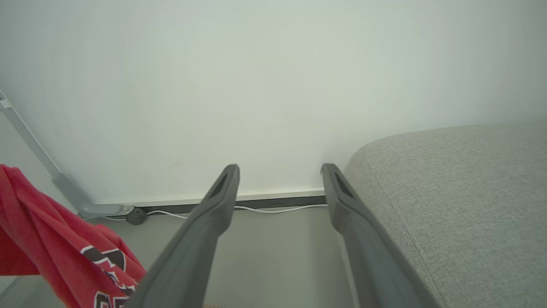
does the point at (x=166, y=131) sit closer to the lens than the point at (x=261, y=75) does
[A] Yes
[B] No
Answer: B
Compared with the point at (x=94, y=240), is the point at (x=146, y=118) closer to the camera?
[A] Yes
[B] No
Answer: B
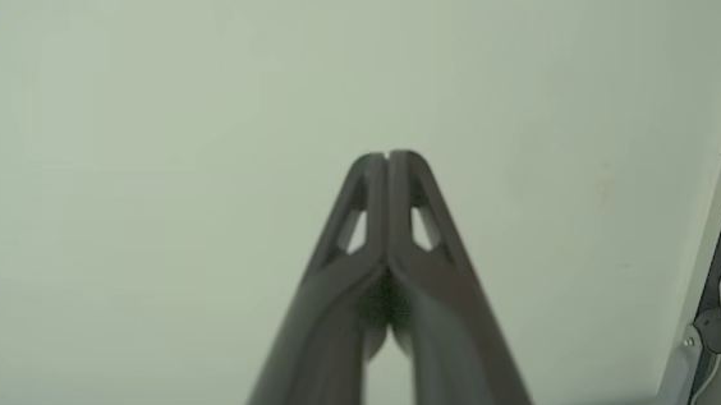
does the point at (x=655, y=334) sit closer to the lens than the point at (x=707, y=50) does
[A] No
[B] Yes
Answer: A
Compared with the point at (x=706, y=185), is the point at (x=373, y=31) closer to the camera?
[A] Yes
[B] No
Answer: A
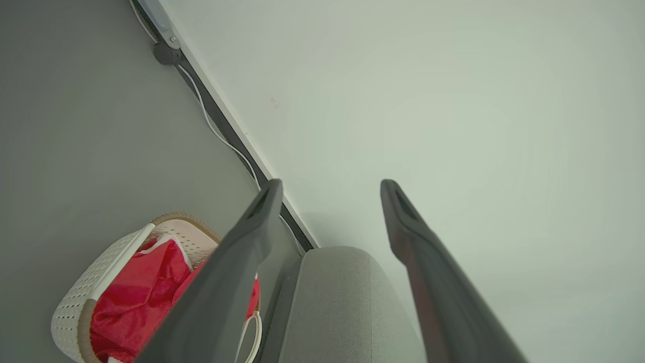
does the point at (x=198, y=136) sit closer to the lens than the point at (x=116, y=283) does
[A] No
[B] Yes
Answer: A
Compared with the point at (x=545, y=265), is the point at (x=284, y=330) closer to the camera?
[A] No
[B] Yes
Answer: B
